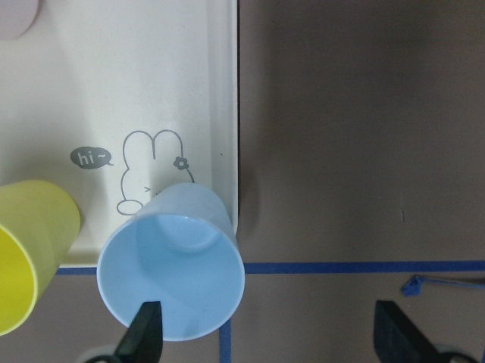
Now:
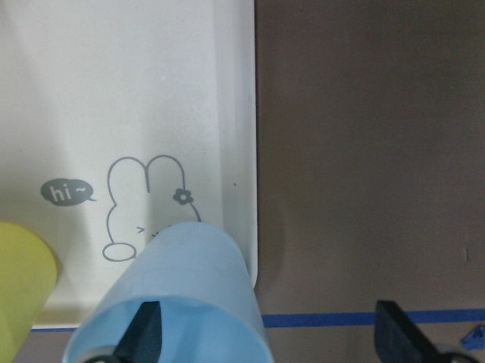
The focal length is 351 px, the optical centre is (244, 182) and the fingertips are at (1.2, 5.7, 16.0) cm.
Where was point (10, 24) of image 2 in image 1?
[53, 24]
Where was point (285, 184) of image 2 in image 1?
[260, 156]
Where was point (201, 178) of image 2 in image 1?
[195, 148]
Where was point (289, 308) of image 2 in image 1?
[263, 257]
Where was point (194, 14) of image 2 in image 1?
[192, 22]
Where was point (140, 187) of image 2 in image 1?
[148, 155]
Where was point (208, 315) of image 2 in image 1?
[197, 257]
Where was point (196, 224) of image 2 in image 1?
[191, 184]
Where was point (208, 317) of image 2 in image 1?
[197, 257]
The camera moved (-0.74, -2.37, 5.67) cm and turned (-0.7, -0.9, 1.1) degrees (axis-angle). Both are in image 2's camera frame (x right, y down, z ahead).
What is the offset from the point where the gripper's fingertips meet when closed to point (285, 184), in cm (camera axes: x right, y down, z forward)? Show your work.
Match in image 1: (260, 156)
Lens distortion: small
Corrected for the turn = (260, 156) rotated by (0.7, 0.9, -1.1) degrees = (265, 151)
Disparity in y = 151 - 184 = -33 px
Pixels from centre = 151 - 182 = -31 px
Depth = (focal length × move down - pixels from centre × move ahead) / disparity = (351 × (-2.37) - (-31) × 5.67) / (-33) = (-831.87 - (-175.77)) / (-33) = -656.1 / (-33) = 19.9 cm
Right of the camera = (x - centre x) × depth / focal length = (285 - 244) × 19.9 / 351 = 2.3 cm
Down from the camera = (y - centre y) × depth / focal length = (184 - 182) × 19.9 / 351 = 0.1 cm
From the fingertips = (right, down, depth) - fingertips = (2.3, 0.1, 19.9) - (1.2, 5.7, 16.0) = (1.1, -5.6, 3.9) cm
Between the fingers? no
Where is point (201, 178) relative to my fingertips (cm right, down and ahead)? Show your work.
Match in image 1: (195, 148)
Lens distortion: small
Corrected for the turn = (195, 148) rotated by (0.7, 0.9, -1.1) degrees = (200, 145)
Disparity in y = 145 - 178 = -33 px
Pixels from centre = 145 - 182 = -37 px
Depth = (focal length × move down - pixels from centre × move ahead) / disparity = (351 × (-2.37) - (-37) × 5.67) / (-33) = (-831.87 - (-209.79)) / (-33) = -622.08 / (-33) = 18.9 cm
Right of the camera = (x - centre x) × depth / focal length = (201 - 244) × 18.9 / 351 = -2.3 cm
Down from the camera = (y - centre y) × depth / focal length = (178 - 182) × 18.9 / 351 = -0.2 cm
From the fingertips = (right, down, depth) - fingertips = (-2.3, -0.2, 18.9) - (1.2, 5.7, 16.0) = (-3.5, -5.9, 2.9) cm
Between the fingers? no
